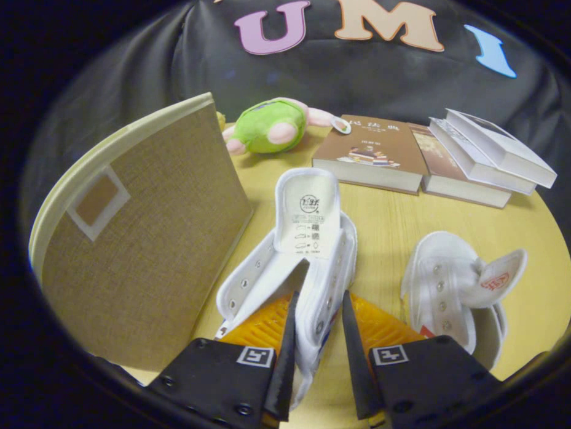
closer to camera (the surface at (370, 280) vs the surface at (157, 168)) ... surface at (157, 168)
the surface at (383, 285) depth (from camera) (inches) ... 6
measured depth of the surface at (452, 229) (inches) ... 8
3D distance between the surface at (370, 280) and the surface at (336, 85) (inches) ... 27
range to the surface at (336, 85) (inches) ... 21
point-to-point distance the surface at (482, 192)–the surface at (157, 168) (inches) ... 16
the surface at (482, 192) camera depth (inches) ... 8
